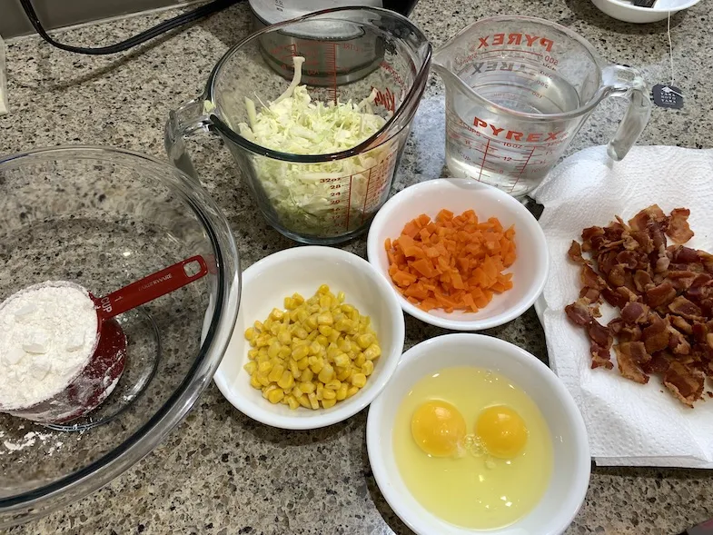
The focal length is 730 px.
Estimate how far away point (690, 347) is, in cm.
46.7
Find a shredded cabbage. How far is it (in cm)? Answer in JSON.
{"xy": [318, 182], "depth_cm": 47.6}
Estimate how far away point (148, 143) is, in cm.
57.2
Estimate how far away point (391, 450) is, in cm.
43.9
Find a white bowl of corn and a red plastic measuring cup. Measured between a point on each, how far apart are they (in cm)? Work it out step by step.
White bowl of corn: pixel (311, 339), depth ≈ 47.1 cm
Red plastic measuring cup: pixel (111, 344), depth ≈ 45.0 cm
Difference in the image plane ≈ 12.2 cm
Depth difference = 47.1 - 45.0 = 2.1 cm
Distance = √(difference in the image plane² + depth difference²) = √(12.2² + 2.1²) = 12.4 cm
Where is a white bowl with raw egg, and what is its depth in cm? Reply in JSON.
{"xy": [478, 440], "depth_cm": 44.9}
